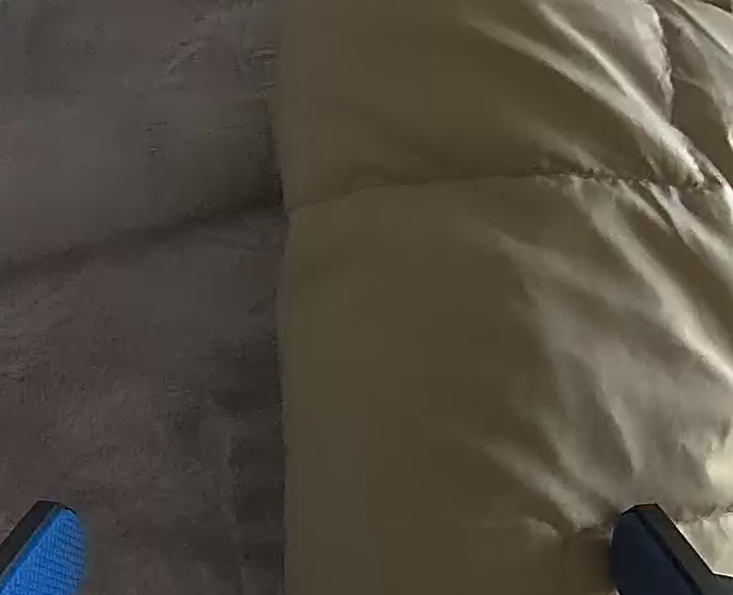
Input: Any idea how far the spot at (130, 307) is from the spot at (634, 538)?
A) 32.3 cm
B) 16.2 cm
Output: B
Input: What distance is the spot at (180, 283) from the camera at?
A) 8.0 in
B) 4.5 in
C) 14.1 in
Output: A
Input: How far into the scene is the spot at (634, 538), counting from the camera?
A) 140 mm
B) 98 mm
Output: B
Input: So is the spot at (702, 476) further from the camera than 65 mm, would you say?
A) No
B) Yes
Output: B
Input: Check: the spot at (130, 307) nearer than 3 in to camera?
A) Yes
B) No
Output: B
